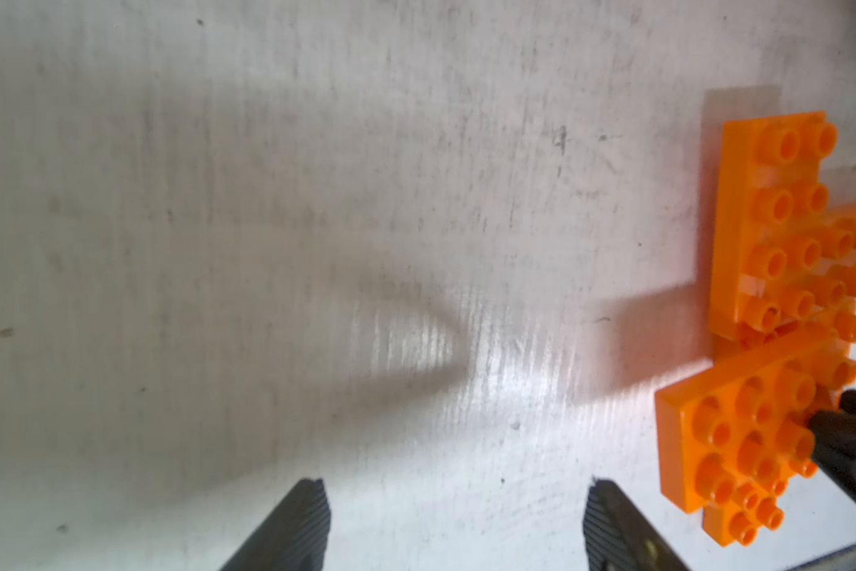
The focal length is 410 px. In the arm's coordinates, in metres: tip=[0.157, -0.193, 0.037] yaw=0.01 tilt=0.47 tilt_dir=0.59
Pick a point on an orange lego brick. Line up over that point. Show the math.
Orange lego brick: pixel (736, 442)
Going straight down, the gripper lands at: (420, 434)
Gap right in the picture ≈ 0.090 m
Gap up in the picture ≈ -0.007 m
Picture right, in the arm's axes = (cos(yaw), sin(yaw)) = (cos(0.01), sin(0.01)) = (1.000, 0.010)
Picture up, in the arm's axes = (-sin(yaw), cos(yaw)) = (-0.010, 1.000)
Move = gap right × picture right + gap up × picture up = 0.090 × (1.000, 0.010) + (-0.007) × (-0.010, 1.000) = (0.090, -0.006) m
New position = tip + move = (0.157, -0.193) + (0.090, -0.006) = (0.247, -0.199) m
Distance to move = √(0.090² + (-0.006)²) = 0.090 m
Lined up before moving (within 0.02 m)? 0.090 ≥ 0.02, so no
